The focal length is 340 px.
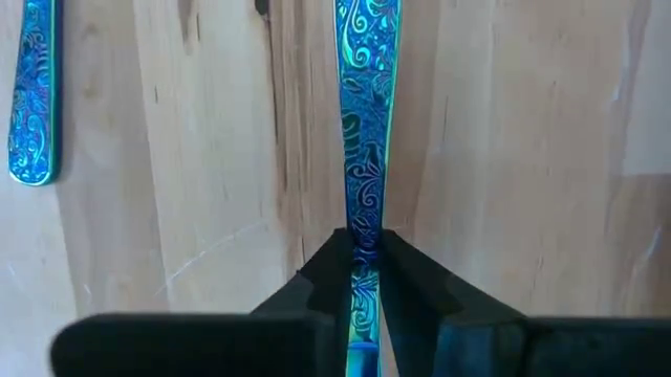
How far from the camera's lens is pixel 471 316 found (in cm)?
5.7

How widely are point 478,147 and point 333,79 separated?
5.9 centimetres

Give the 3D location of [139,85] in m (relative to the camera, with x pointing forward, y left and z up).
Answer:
(0.131, 0.075, 0.040)

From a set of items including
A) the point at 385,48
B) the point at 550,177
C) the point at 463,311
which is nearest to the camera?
the point at 463,311

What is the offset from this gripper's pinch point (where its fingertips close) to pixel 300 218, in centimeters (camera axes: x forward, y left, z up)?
(2.5, 2.4, 0.6)

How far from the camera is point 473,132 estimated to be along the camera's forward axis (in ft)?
0.409

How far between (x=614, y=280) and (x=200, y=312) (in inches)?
6.54

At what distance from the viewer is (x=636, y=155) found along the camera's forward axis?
4.78 inches

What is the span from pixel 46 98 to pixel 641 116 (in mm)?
221

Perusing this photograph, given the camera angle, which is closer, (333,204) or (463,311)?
(463,311)

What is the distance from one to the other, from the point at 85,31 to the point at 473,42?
14.5cm

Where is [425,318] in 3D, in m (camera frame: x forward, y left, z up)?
(0.066, -0.018, -0.026)

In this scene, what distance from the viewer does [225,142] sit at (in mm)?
132

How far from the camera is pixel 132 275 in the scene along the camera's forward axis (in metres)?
0.144

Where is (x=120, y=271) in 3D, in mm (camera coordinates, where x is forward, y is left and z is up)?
(144, 91, -36)

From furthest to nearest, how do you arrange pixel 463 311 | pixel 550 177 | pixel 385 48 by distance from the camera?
pixel 550 177 > pixel 385 48 > pixel 463 311

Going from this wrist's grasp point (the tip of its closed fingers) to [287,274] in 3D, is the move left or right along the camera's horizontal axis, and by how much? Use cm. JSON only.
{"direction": "left", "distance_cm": 2.9}

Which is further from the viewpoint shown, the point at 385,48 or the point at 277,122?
the point at 277,122

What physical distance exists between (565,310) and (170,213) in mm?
162

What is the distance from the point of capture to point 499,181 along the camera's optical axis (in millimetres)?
127

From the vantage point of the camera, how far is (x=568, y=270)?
13.0 cm

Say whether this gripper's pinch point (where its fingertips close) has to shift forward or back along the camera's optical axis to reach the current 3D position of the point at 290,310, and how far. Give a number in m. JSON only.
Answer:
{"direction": "back", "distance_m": 0.050}

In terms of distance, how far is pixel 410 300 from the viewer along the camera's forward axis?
74 millimetres

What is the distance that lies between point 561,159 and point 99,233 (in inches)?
7.29

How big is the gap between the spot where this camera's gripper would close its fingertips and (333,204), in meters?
0.028

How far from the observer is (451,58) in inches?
4.76

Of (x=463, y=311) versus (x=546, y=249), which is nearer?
(x=463, y=311)
